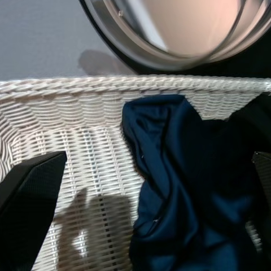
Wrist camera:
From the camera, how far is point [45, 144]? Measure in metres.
About 0.204m
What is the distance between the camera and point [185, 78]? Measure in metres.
About 0.211m
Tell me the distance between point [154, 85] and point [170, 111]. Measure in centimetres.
About 3.0cm
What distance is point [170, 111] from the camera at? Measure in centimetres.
About 21.3cm
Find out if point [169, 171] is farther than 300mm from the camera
Nope
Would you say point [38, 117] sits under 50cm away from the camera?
Yep
